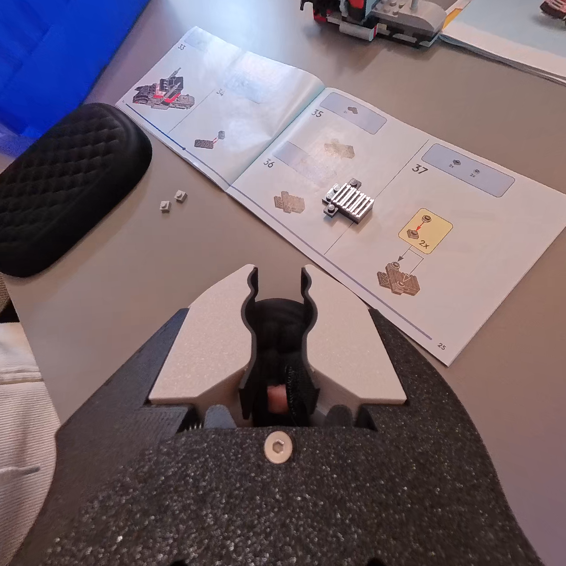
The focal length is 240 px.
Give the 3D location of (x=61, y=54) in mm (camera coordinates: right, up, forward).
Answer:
(-236, 244, 253)

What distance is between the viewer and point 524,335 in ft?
0.420

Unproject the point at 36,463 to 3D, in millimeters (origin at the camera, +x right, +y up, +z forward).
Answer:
(-161, -118, 155)

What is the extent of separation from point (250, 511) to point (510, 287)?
0.169m

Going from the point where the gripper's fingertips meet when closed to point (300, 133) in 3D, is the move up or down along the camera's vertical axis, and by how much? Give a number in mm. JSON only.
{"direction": "up", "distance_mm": 116}

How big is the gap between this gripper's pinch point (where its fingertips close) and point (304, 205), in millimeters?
63

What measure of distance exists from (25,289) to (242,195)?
21.8cm

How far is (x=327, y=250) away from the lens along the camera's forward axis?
166 millimetres

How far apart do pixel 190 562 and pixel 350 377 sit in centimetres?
4.9

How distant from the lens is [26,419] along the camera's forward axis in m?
0.163

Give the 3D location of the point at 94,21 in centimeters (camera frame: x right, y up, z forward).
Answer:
(-21.3, 29.5, 26.8)

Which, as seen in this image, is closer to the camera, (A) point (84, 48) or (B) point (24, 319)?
(B) point (24, 319)

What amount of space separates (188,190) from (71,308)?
140 millimetres

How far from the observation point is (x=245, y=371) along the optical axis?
0.231ft

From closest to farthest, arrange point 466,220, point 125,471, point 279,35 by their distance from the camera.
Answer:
1. point 125,471
2. point 466,220
3. point 279,35

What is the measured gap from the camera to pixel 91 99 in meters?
0.278

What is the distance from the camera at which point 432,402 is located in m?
0.063

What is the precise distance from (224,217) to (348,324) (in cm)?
14.4

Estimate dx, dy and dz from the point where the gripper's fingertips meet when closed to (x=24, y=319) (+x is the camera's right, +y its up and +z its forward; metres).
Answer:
(-0.223, -0.040, 0.062)

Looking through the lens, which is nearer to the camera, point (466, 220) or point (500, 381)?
point (500, 381)

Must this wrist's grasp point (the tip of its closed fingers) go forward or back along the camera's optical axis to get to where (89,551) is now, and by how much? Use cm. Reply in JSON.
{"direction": "back", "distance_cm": 10.7}

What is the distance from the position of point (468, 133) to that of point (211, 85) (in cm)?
23.5

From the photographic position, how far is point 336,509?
0.042m

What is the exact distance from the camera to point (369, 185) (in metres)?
0.172

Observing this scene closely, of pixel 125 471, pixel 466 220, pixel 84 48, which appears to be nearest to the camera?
pixel 125 471

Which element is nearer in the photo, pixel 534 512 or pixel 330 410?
pixel 330 410

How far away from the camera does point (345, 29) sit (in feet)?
0.691
